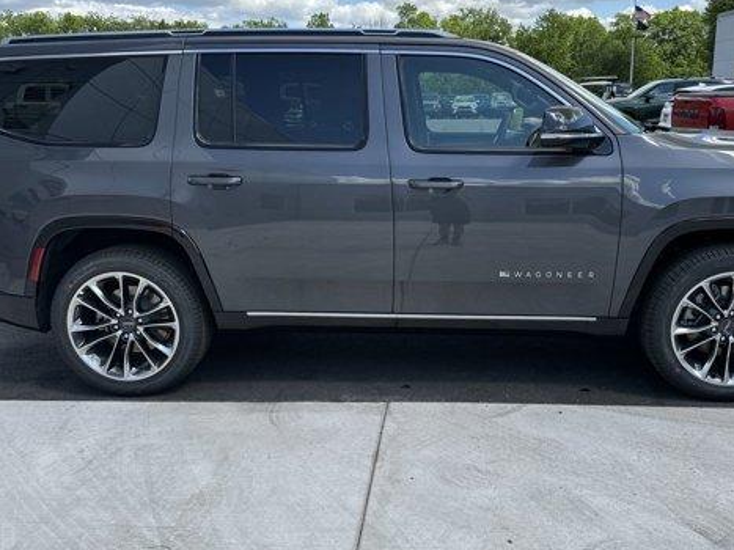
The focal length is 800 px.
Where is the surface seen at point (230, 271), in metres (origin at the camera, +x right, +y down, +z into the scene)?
(-0.70, -0.02, 4.15)

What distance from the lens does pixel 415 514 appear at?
312 centimetres

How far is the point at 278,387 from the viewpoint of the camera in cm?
448

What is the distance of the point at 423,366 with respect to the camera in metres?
4.74

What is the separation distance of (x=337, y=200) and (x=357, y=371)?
119 cm

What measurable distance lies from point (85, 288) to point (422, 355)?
6.49 feet

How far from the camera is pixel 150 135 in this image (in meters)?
4.11

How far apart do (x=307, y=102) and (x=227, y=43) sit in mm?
539

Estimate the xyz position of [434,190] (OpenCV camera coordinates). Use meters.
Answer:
(0.33, -0.41, 3.90)

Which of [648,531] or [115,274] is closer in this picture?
[648,531]

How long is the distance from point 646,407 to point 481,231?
4.11 feet

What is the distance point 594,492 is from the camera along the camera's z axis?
3.23m

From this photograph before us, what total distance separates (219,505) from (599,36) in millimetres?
79101

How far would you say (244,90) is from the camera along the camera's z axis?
161 inches

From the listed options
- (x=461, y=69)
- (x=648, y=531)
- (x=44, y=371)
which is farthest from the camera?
(x=44, y=371)

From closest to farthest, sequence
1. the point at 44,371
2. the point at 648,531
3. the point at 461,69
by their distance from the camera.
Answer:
1. the point at 648,531
2. the point at 461,69
3. the point at 44,371

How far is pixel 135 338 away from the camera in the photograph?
14.2 ft

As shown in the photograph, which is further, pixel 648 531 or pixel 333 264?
pixel 333 264

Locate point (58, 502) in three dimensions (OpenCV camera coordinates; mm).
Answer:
(-1231, 908, 3308)

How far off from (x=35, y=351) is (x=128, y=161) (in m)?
1.79

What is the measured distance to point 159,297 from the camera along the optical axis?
4299mm

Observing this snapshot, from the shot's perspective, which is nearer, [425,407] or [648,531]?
[648,531]

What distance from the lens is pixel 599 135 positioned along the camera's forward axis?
3.81 metres
